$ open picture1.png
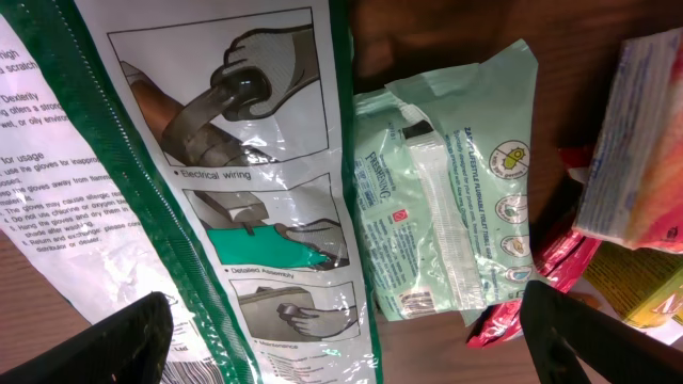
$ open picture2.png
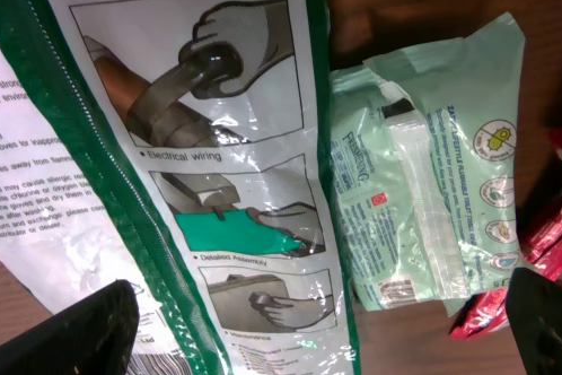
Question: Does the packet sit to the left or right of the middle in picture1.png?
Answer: Left

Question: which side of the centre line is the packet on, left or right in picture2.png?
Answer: Left

